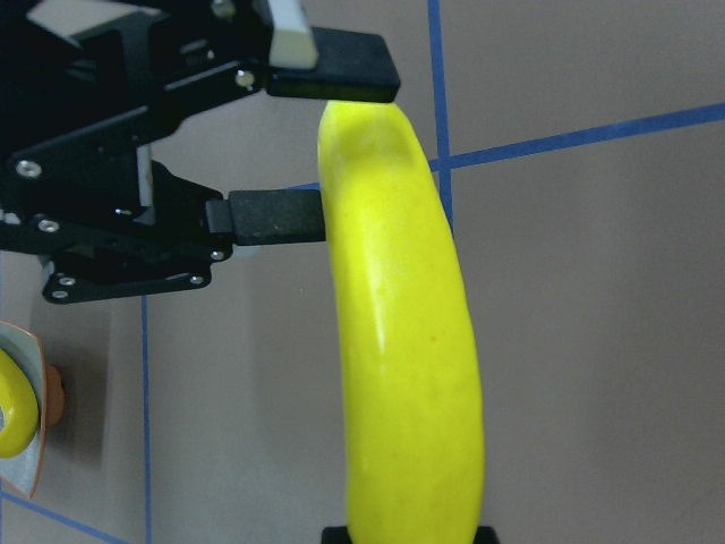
more distant: point x=663, y=91 or point x=73, y=252: point x=663, y=91
more distant: point x=170, y=59 or point x=698, y=127: point x=698, y=127
more distant: point x=144, y=20 or point x=41, y=415: point x=41, y=415
